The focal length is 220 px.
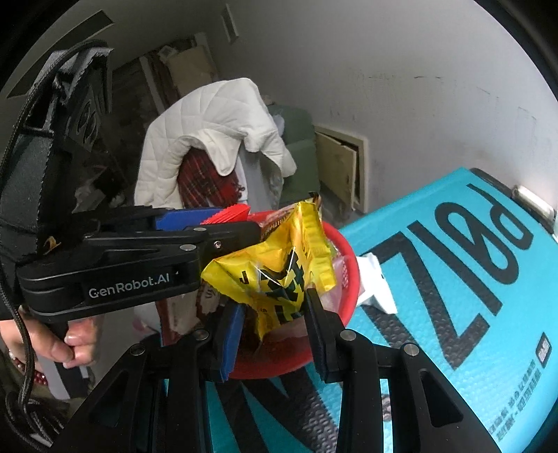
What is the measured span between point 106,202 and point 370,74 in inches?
111.99

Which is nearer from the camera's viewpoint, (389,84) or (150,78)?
(389,84)

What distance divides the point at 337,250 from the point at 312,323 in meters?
0.102

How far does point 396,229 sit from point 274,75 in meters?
1.303

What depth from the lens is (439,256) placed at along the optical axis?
0.204 m

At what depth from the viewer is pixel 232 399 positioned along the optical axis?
0.498 feet

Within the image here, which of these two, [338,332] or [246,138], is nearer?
[338,332]

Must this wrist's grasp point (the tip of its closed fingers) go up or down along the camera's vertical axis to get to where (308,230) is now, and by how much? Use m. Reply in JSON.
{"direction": "up", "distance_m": 0.041}

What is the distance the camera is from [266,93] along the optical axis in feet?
4.303

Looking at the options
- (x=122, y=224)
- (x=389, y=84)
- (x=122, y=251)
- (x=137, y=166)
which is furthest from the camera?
(x=137, y=166)

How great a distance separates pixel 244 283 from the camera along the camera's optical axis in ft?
0.330

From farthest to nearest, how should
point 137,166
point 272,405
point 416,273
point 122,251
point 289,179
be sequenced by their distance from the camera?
point 137,166 > point 289,179 > point 416,273 > point 272,405 > point 122,251

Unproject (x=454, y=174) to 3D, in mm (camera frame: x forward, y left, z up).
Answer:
(301, -358, 126)

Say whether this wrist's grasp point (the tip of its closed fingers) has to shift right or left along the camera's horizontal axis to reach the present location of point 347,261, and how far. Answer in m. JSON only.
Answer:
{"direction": "right", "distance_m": 0.057}

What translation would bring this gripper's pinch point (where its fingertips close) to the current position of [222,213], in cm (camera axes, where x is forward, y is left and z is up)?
(0.4, 3.4, 5.2)

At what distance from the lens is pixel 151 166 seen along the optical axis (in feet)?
2.097

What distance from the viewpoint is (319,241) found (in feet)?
0.440

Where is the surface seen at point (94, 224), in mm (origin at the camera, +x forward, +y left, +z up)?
(97, 110, 8)

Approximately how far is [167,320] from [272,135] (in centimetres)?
50.1

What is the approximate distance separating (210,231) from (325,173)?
104.0cm

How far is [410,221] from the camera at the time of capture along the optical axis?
0.252 m

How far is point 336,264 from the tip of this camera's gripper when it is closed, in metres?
0.060

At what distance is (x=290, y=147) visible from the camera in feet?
2.983

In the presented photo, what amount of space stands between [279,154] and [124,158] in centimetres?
338.5

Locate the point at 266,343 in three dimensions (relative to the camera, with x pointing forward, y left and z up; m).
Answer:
(0.142, 0.006, -0.076)

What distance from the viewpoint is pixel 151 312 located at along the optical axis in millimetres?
627

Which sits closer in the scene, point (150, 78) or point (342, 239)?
point (342, 239)
